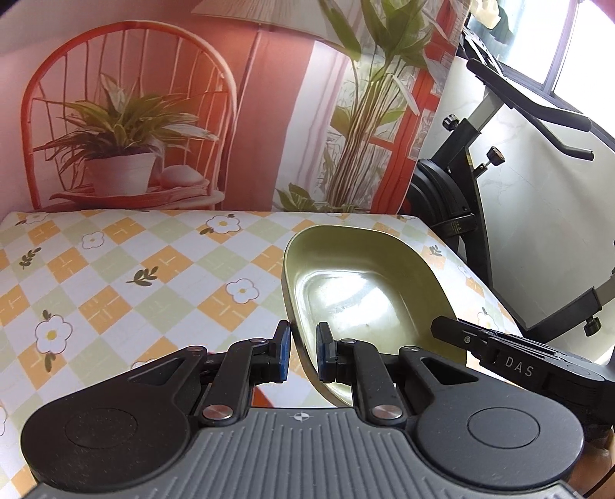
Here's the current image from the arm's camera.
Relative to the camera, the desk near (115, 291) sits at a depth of 28.7 cm.
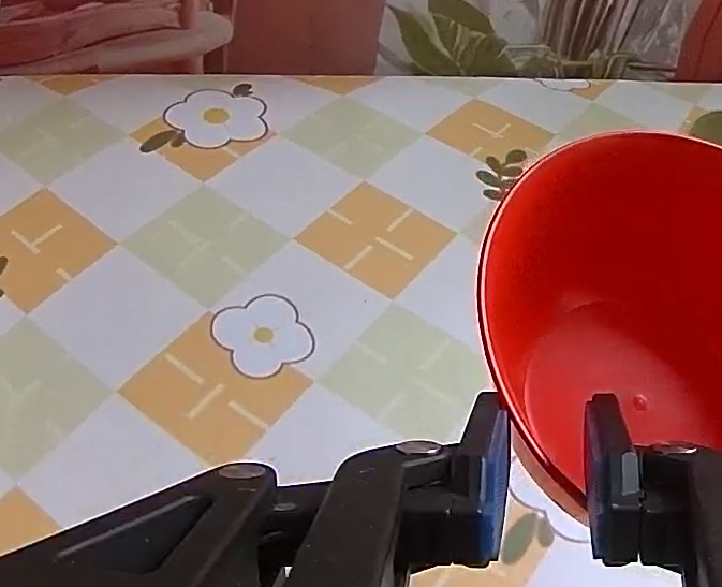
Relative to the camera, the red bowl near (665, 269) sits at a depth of 18.9 cm.
